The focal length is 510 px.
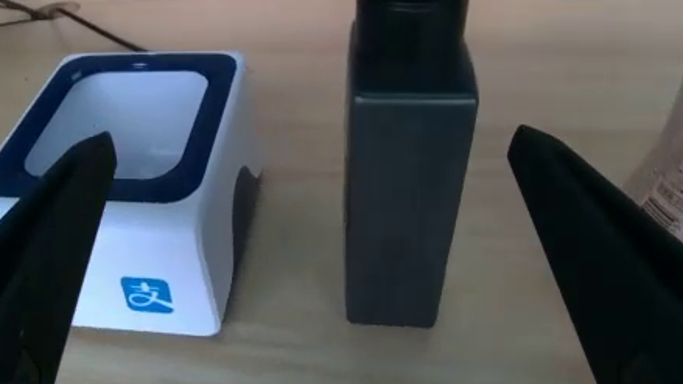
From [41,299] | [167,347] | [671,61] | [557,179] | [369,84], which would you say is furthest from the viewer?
[671,61]

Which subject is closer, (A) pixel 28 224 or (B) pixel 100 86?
(A) pixel 28 224

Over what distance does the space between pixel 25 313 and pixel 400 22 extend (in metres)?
0.11

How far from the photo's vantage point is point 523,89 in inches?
12.94

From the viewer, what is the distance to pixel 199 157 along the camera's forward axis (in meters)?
0.18

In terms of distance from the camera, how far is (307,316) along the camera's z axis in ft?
0.67

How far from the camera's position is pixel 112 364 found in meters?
0.19

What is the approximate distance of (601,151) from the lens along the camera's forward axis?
0.930ft

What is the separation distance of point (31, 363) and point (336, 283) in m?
0.15

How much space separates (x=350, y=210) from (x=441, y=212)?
27 mm

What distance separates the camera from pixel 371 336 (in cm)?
20.0

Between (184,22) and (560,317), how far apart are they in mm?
368

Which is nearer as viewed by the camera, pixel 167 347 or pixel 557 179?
pixel 557 179

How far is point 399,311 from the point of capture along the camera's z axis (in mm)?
196

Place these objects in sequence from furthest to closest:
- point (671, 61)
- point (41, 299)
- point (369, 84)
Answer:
point (671, 61) > point (369, 84) > point (41, 299)

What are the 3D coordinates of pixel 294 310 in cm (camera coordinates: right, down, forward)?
(-1.9, 4.8, 20.7)

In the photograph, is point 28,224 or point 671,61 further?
point 671,61

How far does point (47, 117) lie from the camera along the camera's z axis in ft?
0.65

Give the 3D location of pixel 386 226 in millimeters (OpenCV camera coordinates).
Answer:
(13, 11, 164)

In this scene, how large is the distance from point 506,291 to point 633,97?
17.5 centimetres

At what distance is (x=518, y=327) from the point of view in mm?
206

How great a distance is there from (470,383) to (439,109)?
4.17 inches

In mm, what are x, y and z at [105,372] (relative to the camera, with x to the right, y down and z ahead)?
(-89, 68, 184)
